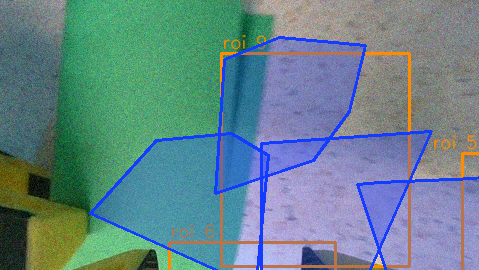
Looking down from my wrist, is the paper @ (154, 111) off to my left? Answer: yes
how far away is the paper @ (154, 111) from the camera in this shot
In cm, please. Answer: 16.4
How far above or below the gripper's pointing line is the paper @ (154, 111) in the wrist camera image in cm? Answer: 0.5 up
